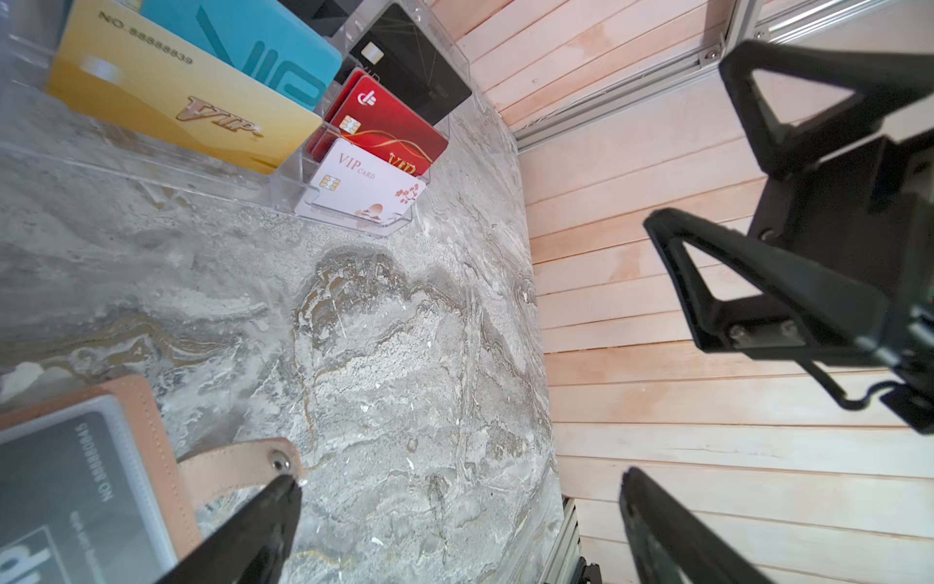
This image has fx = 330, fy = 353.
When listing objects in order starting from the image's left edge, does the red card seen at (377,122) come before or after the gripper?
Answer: before
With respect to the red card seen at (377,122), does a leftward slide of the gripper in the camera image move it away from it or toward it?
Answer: toward it
